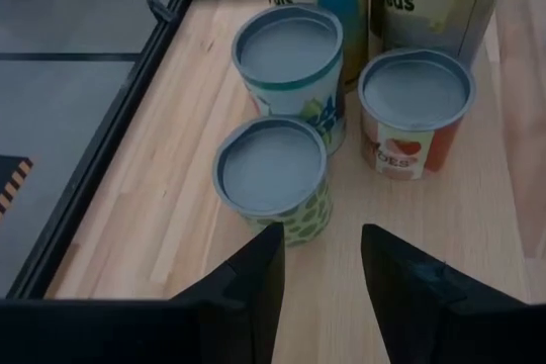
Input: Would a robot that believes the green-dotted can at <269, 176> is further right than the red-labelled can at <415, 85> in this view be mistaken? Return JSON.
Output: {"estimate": "yes"}
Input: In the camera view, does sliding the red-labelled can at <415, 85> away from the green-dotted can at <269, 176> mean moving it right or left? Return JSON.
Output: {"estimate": "right"}
